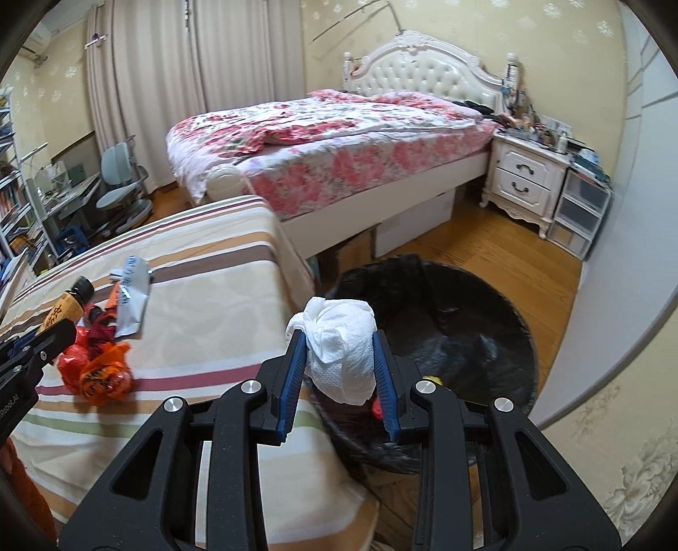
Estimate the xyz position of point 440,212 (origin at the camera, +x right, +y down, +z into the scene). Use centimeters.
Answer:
(56.2, -34.8, 136.7)

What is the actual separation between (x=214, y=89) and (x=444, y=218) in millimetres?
2567

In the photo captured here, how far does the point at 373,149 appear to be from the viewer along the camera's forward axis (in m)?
0.805

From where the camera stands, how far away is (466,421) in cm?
6.3

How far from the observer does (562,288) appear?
3.263 ft

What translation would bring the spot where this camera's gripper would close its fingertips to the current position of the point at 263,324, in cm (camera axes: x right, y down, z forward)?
(-6.4, 0.5, 7.5)

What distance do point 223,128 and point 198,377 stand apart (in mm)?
1301

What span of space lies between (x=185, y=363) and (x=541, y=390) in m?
1.020

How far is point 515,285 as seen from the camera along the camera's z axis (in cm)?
104.7

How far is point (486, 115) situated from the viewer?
130.2 cm

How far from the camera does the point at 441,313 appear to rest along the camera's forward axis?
14.31 inches

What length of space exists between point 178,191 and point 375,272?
2.683m

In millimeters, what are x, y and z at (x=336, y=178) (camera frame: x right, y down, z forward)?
(-10, -297, 777)

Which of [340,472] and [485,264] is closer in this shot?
[340,472]

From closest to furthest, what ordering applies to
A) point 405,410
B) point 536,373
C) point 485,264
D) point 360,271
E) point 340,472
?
point 405,410, point 340,472, point 536,373, point 360,271, point 485,264

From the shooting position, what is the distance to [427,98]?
1.438m

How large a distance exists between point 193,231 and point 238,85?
281.6cm

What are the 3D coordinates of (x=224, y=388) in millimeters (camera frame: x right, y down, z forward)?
(-82, 81, 160)

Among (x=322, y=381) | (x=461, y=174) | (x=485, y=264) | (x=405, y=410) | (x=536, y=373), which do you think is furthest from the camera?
(x=461, y=174)

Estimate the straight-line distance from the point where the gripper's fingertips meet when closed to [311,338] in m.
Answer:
0.022

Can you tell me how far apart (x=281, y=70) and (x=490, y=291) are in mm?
3242

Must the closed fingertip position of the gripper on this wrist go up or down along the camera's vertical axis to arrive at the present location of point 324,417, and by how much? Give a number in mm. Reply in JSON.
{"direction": "down", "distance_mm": 85}

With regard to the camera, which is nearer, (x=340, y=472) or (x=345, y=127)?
(x=340, y=472)

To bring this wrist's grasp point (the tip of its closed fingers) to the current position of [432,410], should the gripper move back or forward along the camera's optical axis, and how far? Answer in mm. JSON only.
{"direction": "back", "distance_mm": 63}

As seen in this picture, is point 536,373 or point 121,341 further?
point 536,373

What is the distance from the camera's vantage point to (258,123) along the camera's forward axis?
105.4 cm

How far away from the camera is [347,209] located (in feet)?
2.893
